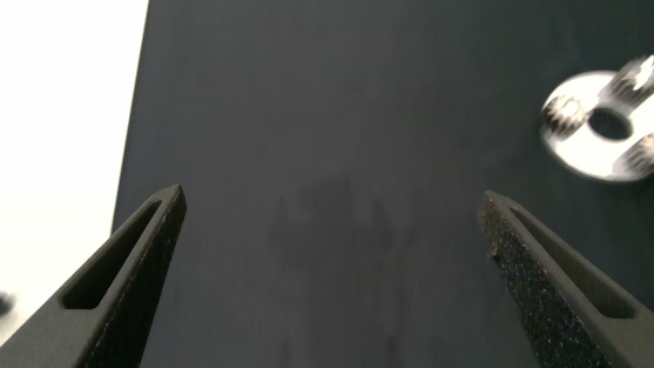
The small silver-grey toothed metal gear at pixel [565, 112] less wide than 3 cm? no
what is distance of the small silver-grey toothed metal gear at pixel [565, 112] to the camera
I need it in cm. 42 cm
